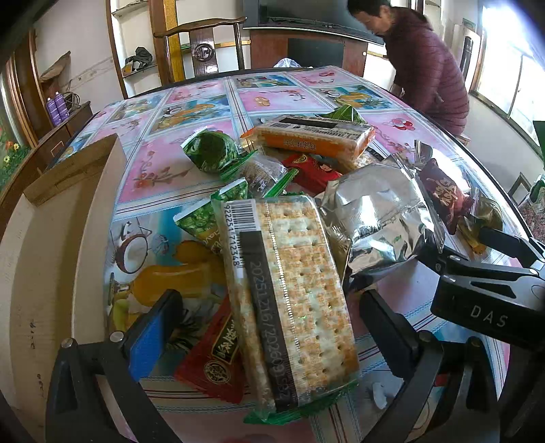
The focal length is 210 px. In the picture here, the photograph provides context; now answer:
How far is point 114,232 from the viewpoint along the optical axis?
5.54 inches

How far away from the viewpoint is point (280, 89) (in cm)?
34.4

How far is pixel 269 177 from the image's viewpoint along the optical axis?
0.478ft

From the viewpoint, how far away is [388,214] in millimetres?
97

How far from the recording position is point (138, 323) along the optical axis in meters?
0.071

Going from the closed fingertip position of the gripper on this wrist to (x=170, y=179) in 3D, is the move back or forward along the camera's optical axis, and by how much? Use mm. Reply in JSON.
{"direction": "forward", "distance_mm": 47}

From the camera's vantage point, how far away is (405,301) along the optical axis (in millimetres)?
109

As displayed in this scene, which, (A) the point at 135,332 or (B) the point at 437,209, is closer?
(A) the point at 135,332

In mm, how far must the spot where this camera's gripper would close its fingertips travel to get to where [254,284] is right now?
57

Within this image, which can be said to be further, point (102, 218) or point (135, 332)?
point (102, 218)

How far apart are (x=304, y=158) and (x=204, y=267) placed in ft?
0.377

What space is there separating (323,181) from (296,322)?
10.9cm

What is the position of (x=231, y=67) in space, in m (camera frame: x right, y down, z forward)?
(-0.291, -1.176, 1.174)

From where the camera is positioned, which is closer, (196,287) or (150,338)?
(150,338)

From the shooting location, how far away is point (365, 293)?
0.099 m

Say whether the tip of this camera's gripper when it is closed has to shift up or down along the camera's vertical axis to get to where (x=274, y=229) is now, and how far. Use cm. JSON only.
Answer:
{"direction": "up", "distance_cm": 3.5}

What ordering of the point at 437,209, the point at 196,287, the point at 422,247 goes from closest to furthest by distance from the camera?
the point at 422,247, the point at 196,287, the point at 437,209

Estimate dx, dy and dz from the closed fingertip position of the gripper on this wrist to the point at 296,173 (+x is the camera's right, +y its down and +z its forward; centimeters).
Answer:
(2.0, -7.9, 3.1)

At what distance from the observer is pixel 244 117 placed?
0.834 ft

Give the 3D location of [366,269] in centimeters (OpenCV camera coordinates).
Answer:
(4.5, 1.9, 9.1)

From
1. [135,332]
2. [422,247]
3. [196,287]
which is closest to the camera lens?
[135,332]

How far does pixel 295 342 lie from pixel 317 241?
45 millimetres

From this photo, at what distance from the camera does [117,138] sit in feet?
0.551

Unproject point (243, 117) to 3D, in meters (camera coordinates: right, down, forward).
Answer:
(-0.038, -0.153, 0.254)

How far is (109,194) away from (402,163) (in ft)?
0.757

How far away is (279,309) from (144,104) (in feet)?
1.688

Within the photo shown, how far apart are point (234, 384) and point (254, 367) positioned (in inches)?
1.15
